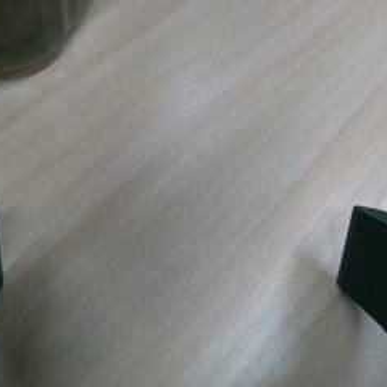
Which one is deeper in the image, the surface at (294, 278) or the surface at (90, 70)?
surface at (90, 70)
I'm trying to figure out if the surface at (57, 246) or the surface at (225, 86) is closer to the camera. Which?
surface at (57, 246)
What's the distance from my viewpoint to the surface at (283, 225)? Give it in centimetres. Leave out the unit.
11.1
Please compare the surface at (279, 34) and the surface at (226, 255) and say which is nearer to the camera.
surface at (226, 255)
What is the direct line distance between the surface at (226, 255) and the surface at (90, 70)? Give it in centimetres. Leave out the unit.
8.5
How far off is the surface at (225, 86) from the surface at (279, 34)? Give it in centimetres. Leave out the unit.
3.9
